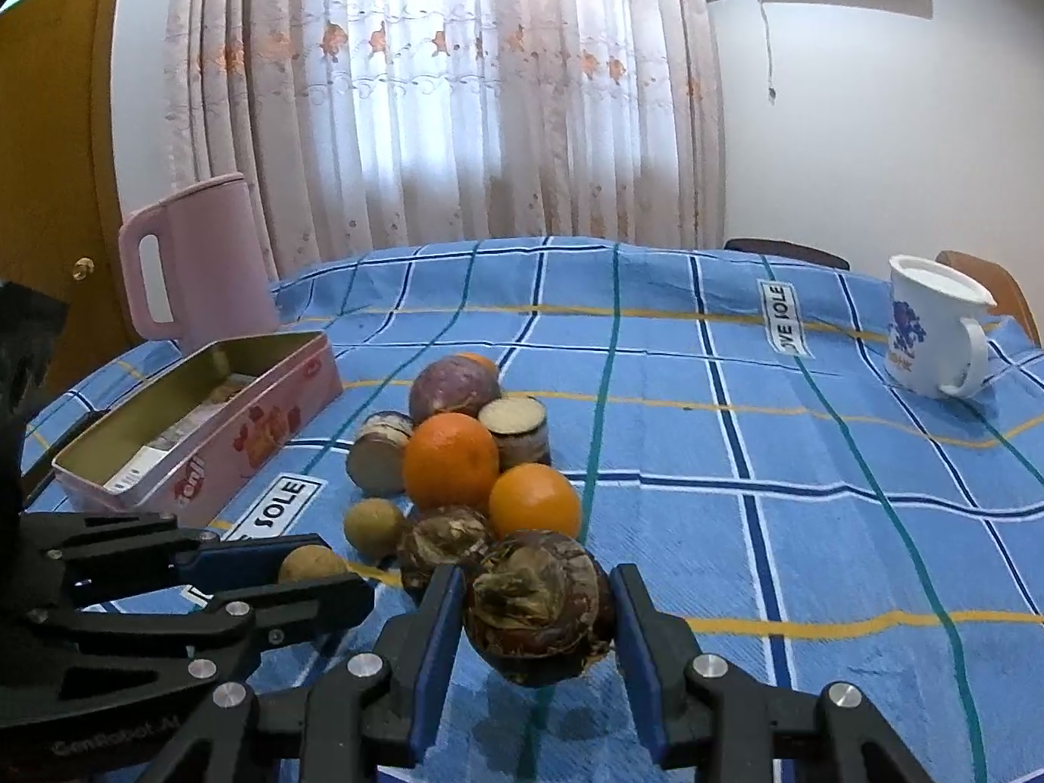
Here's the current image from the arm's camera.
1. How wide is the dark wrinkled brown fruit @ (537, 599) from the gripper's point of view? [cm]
3.6 cm
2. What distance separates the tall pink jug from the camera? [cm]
38.2 cm
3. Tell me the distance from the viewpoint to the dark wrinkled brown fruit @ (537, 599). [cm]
10.3 cm
